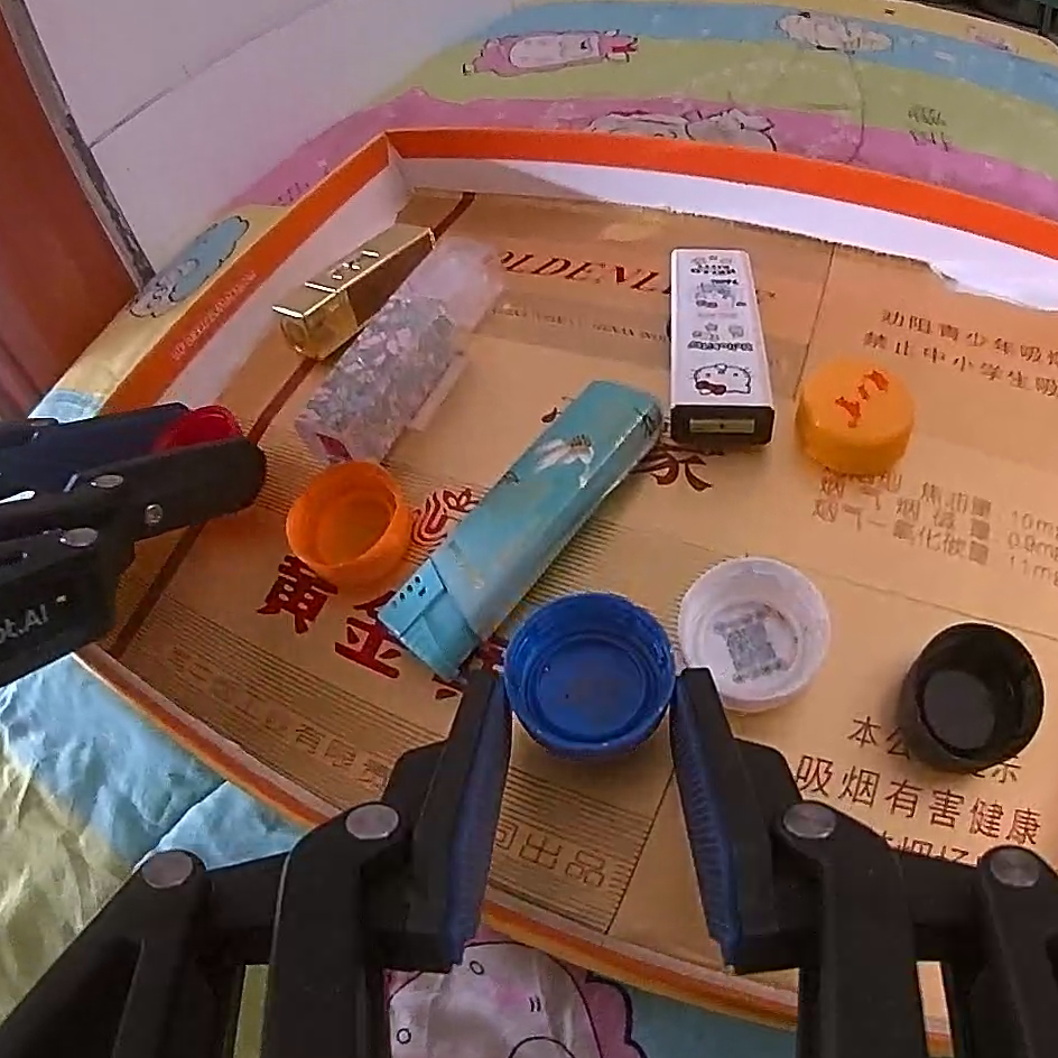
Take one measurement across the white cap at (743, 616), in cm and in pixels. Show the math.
Real size: about 3.1 cm
Edge pixels: (702, 574), (808, 684)
Apparent size = sqrt((808 - 702)^2 + (684 - 574)^2) = 153 px
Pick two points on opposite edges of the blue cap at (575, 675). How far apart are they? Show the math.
Real size: about 3.1 cm
Edge pixels: (502, 675), (675, 675)
Apparent size = 675 - 502 = 173 px
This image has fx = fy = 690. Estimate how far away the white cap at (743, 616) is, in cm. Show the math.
Depth = focal length * real size / apparent size = 690 * 3.1 / 153 = 14.0 cm
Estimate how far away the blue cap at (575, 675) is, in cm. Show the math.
Depth = focal length * real size / apparent size = 690 * 3.1 / 173 = 12.4 cm
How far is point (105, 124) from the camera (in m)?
0.228
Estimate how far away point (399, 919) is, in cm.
6.6
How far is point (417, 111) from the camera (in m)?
0.341
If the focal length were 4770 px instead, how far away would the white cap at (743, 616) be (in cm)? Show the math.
Depth = focal length * real size / apparent size = 4770 * 3.1 / 153 = 96.6 cm
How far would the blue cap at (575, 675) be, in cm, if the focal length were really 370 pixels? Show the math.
Depth = focal length * real size / apparent size = 370 * 3.1 / 173 = 6.6 cm
